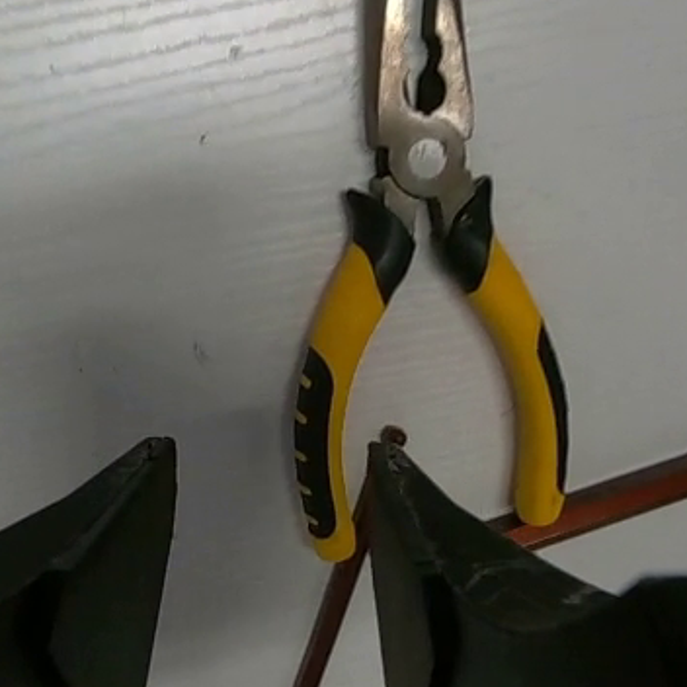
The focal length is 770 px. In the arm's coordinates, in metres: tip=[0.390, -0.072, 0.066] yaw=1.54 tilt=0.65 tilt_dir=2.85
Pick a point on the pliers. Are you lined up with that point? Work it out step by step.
Pliers: pixel (420, 125)
Where the gripper would land if lowered straight down: (237, 385)
Gap right in the image ≈ 0.043 m
Gap up in the image ≈ 0.064 m
Image right, in the arm's axes = (cos(yaw), sin(yaw)) = (cos(1.54), sin(1.54)) = (0.031, 1.000)
Image up, in the arm's axes = (-sin(yaw), cos(yaw)) = (-1.000, 0.031)
Move = gap right × image right + gap up × image up = 0.043 × (0.031, 1.000) + 0.064 × (-1.000, 0.031) = (-0.063, 0.045) m
New position = tip + move = (0.390, -0.072) + (-0.063, 0.045) = (0.327, -0.027) m
Length of the move = √((-0.063)² + 0.045²) = 0.077 m
Lined up (within 0.02 m)? 0.077 ≥ 0.02, so no
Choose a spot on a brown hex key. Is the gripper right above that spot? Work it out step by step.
Brown hex key: pixel (598, 506)
Where the gripper would land if lowered straight down: (237, 385)
Gap right in the image ≈ 0.103 m
Gap up in the image ≈ -0.040 m
Image right, in the arm's axes = (cos(yaw), sin(yaw)) = (cos(1.54), sin(1.54)) = (0.031, 1.000)
Image up, in the arm's axes = (-sin(yaw), cos(yaw)) = (-1.000, 0.031)
Move = gap right × image right + gap up × image up = 0.103 × (0.031, 1.000) + (-0.040) × (-1.000, 0.031) = (0.043, 0.102) m
New position = tip + move = (0.390, -0.072) + (0.043, 0.102) = (0.433, 0.030) m
Length of the move = √(0.043² + 0.102²) = 0.111 m
Lined up (within 0.02 m)? 0.111 ≥ 0.02, so no
